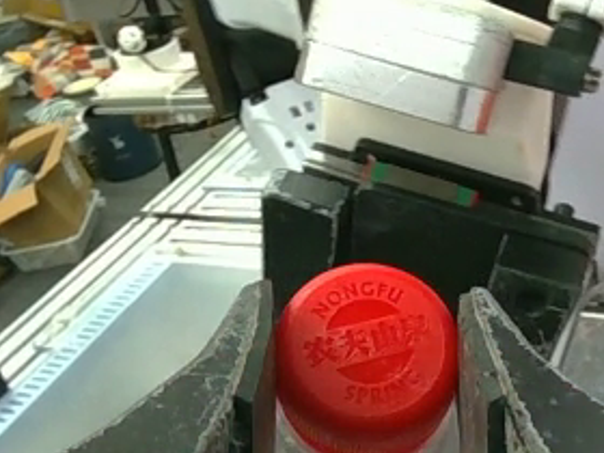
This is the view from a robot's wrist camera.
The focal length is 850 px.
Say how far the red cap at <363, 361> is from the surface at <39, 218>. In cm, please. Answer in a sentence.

A string stretched from the red cap at <363, 361> to the surface at <39, 218> would measure 269.0 centimetres.

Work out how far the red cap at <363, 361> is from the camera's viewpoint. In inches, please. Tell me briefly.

The depth of the red cap at <363, 361> is 4.2 inches.

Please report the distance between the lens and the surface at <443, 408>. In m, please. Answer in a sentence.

In camera coordinates, the surface at <443, 408> has a depth of 0.091 metres.

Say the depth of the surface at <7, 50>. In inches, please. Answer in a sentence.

Along the camera's viewing axis, the surface at <7, 50> is 176.7 inches out.

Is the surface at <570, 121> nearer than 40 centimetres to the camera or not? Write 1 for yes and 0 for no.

0

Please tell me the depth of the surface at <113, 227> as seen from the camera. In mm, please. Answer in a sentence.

The surface at <113, 227> lies at roughly 2854 millimetres from the camera.

